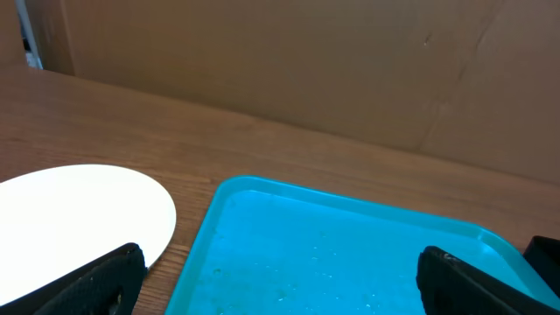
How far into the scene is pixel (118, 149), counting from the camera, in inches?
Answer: Estimated at 16.0 in.
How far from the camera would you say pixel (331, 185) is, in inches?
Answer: Around 17.8 in.
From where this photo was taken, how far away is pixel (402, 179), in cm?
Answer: I'd estimate 52.0 cm.
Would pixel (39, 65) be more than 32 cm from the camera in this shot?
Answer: yes
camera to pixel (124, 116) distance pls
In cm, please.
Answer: Roughly 49.1 cm from the viewpoint.
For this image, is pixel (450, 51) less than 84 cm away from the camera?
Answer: yes
